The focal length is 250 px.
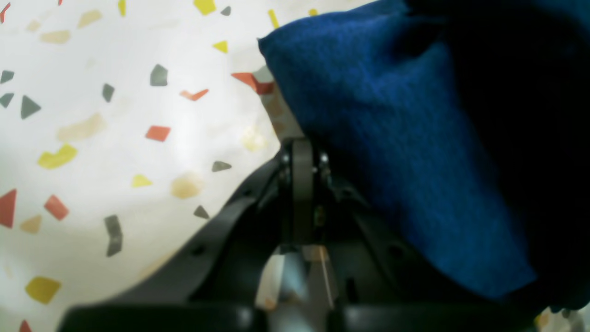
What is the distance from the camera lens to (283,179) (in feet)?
0.321

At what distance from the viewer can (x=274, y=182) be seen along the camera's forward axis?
95 millimetres

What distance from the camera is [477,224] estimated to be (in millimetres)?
108

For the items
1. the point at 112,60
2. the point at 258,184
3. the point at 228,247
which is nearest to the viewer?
the point at 228,247

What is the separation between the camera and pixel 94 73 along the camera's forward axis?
0.112 meters

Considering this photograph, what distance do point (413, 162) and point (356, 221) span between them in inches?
1.77

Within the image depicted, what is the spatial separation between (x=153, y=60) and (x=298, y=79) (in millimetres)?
71

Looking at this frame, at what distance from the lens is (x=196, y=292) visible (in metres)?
0.052

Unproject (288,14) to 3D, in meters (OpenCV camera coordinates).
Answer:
(-0.005, -0.083, 0.134)

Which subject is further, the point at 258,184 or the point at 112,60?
the point at 112,60

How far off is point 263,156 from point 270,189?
0.031m

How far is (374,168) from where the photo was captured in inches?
4.00

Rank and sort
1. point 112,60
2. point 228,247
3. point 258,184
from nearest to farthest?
point 228,247
point 258,184
point 112,60

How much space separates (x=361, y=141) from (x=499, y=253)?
0.080m

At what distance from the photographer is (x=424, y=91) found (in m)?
0.106

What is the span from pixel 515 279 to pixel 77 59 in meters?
0.220

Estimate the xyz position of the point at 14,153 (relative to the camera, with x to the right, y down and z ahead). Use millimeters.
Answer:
(-118, -6, 102)

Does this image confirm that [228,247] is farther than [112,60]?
No

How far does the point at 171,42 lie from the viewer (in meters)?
0.120

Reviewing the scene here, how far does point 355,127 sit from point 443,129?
4.0 centimetres

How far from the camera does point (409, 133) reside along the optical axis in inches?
4.08

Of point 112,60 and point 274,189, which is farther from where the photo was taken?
point 112,60

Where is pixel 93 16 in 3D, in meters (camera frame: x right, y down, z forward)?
(-0.096, -0.071, 0.116)
